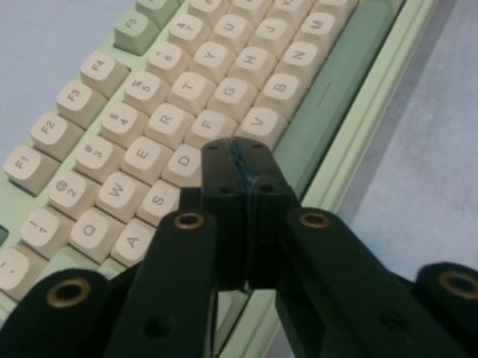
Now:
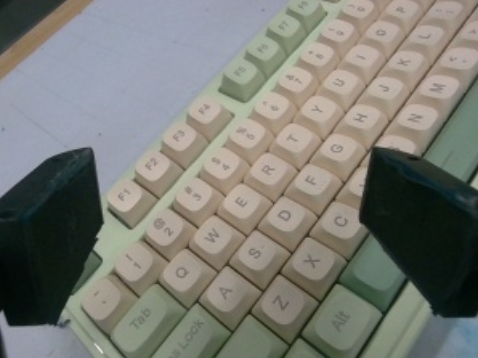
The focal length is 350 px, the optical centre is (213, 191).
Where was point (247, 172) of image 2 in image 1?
[146, 124]
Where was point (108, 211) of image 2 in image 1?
[8, 181]
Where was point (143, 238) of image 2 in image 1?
[48, 203]
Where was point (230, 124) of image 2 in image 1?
[127, 78]
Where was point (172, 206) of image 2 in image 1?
[75, 167]
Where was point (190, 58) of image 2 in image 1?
[88, 17]
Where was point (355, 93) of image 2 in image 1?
[245, 36]
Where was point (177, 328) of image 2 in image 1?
hidden
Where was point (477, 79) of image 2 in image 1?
[352, 14]
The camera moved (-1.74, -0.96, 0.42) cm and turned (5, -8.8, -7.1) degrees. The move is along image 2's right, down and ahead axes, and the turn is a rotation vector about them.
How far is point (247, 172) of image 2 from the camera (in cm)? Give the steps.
Match in image 1: (146, 124)
Lens distortion: small
Without the rotation = (146, 124) rotated by (-5, 8.8, 7.1) degrees = (208, 152)
Shift in x = 208 - 247 = -39 px
Pixels from centre = 208 - 213 = -5 px
Depth = (focal length * move right - pixels from centre * move ahead) / shift = (350 * (-1.74) - (-5) * 0.42) / (-39) = (-609 - (-2.1)) / (-39) = -606.9 / (-39) = 15.6 cm
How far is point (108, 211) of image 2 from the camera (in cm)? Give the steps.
Match in image 1: (8, 181)
Lens distortion: small
Without the rotation = (8, 181) rotated by (-5, 8.8, 7.1) degrees = (76, 191)
Shift in x = 76 - 108 = -32 px
Pixels from centre = 76 - 213 = -137 px
Depth = (focal length * move right - pixels from centre * move ahead) / shift = (350 * (-1.74) - (-137) * 0.42) / (-32) = (-609 - (-57.54)) / (-32) = -551.46 / (-32) = 17.2 cm
